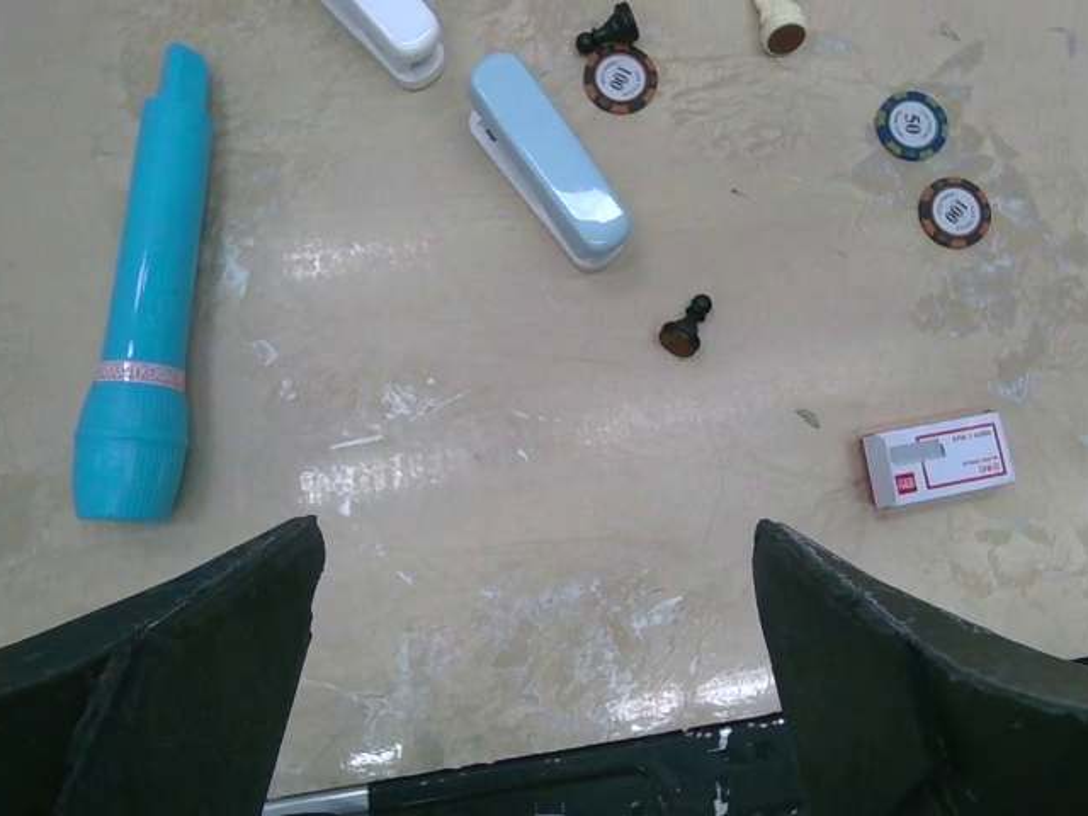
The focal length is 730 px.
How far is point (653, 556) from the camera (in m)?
0.36
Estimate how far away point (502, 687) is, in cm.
34.9
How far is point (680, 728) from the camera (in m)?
0.35
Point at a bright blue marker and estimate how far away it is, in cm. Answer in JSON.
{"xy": [150, 289], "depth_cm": 33.1}
